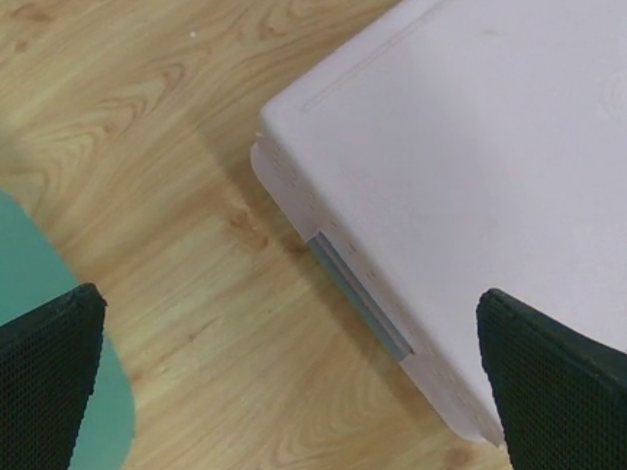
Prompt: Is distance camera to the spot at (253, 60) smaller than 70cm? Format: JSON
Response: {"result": true}

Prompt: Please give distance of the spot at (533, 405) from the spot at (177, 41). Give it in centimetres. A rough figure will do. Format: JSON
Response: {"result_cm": 31}

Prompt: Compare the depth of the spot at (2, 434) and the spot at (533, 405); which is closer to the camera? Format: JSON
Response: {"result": "spot at (2, 434)"}

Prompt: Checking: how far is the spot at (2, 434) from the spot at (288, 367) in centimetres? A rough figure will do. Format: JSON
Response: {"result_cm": 25}

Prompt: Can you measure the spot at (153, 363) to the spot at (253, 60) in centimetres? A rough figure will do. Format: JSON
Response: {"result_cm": 18}

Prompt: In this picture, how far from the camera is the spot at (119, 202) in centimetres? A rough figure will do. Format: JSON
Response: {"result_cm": 35}

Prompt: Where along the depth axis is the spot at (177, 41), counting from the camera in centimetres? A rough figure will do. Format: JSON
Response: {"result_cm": 36}

